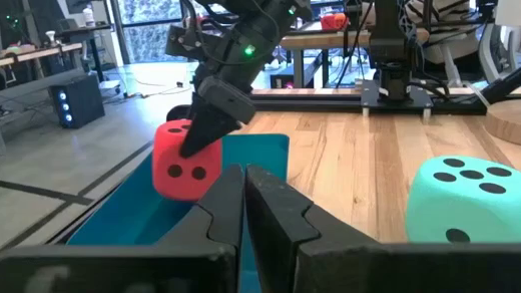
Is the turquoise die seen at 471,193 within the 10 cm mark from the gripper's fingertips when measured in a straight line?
no
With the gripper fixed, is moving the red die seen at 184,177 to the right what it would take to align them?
yes
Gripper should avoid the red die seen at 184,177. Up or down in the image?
up
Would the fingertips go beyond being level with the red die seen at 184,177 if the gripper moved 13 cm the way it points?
no
